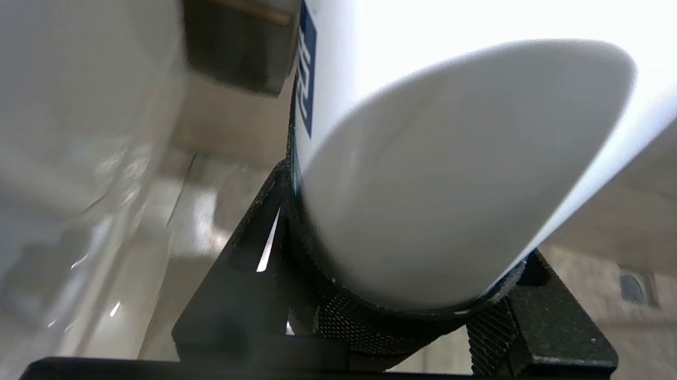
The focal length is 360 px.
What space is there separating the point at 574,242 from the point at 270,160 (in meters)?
0.64

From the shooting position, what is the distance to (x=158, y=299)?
0.58 meters

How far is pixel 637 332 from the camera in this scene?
73.6cm

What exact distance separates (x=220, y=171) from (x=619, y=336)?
0.87m

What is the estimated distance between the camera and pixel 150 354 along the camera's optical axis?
1.773ft

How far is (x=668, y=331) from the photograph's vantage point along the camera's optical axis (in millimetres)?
749

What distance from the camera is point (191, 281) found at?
59.9cm

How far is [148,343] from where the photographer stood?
0.55 metres

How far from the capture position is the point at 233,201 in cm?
67.2

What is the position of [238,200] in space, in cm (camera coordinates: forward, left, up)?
(67.4, 18.7, -1.9)

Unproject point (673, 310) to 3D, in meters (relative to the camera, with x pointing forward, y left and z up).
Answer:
(0.773, -0.728, -0.263)

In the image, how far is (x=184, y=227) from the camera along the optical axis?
2.077 ft

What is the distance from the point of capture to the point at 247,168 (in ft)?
2.29

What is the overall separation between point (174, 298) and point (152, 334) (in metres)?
0.06

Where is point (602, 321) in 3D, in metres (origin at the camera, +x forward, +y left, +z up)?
(0.736, -0.546, -0.271)
